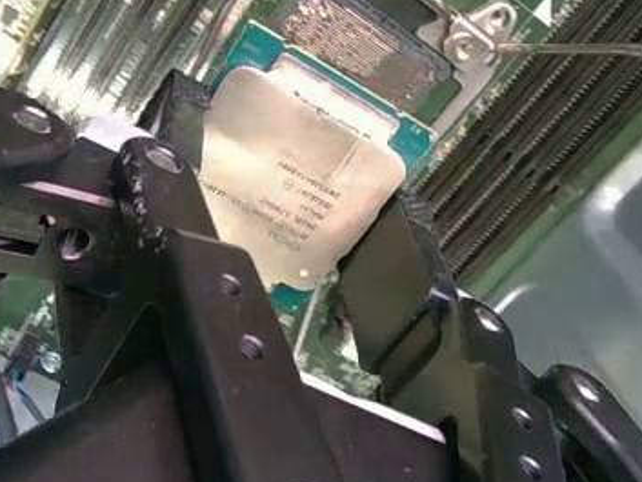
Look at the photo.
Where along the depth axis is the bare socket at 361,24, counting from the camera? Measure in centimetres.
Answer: Approximately 20.5 cm
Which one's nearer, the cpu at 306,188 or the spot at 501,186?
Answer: The cpu at 306,188
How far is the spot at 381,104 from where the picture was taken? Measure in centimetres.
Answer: Approximately 14.8 cm
